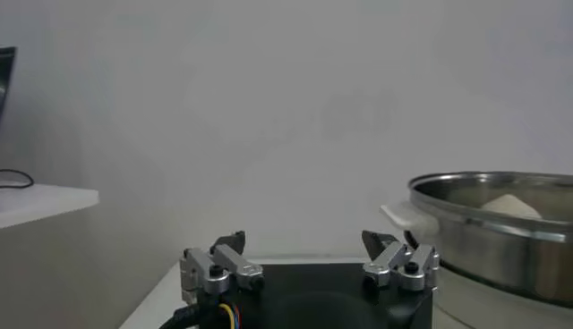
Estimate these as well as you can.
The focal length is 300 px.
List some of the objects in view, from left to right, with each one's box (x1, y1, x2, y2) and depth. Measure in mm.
- white shelf: [0, 184, 98, 229]; 378 mm
- stainless steel pot: [381, 172, 573, 308]; 250 mm
- white electric cooker base: [434, 267, 573, 329]; 293 mm

